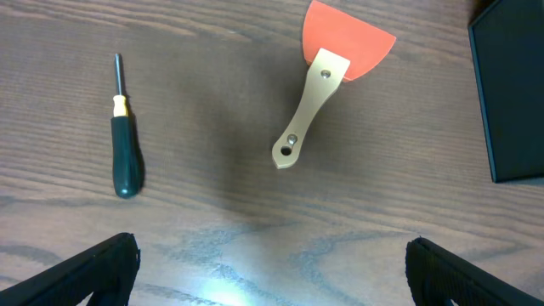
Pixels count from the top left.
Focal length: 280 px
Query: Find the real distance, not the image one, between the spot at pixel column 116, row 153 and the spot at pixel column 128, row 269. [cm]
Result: 18.8 centimetres
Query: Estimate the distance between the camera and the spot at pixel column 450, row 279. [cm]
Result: 7.2 centimetres
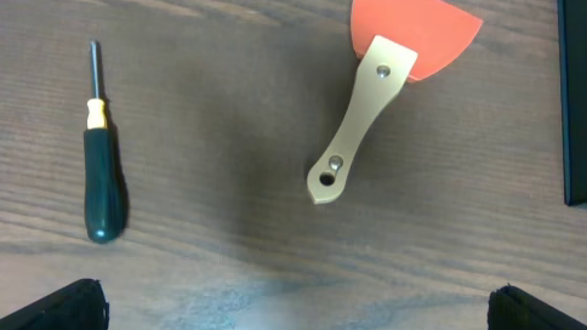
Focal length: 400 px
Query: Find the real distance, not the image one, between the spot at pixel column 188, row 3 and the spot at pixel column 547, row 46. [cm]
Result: 28.2 centimetres
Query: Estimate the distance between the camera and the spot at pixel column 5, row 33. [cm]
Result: 30.3 centimetres
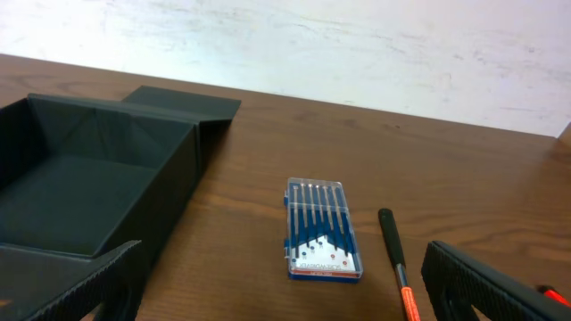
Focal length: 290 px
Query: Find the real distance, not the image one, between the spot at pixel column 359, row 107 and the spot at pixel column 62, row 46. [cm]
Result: 61.4 centimetres
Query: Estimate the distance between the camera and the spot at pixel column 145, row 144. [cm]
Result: 34.4 centimetres
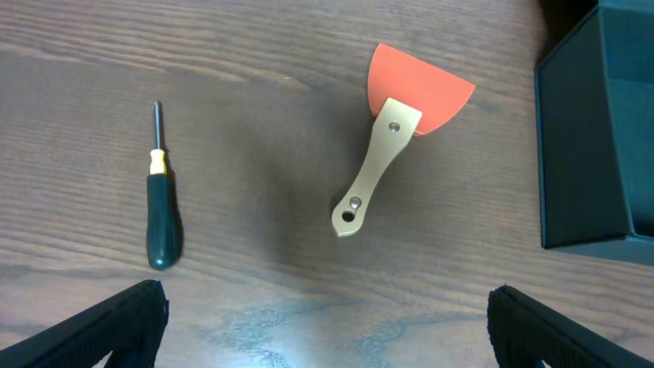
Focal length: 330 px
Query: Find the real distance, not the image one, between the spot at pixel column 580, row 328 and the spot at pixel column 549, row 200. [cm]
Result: 24.9 centimetres
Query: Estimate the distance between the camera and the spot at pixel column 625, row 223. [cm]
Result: 20.1 centimetres
